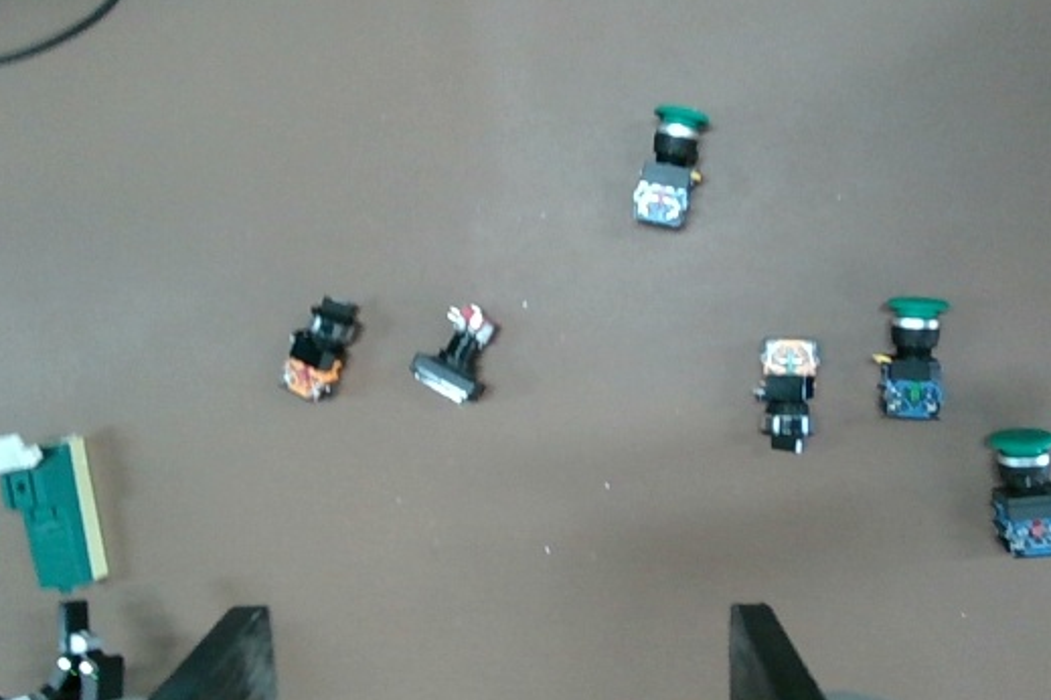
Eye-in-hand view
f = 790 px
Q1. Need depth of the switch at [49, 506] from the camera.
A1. 62.3 cm

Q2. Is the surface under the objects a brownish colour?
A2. Yes, it is.

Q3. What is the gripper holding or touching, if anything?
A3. The gripper isn't holding anything; its jaws are open and empty.

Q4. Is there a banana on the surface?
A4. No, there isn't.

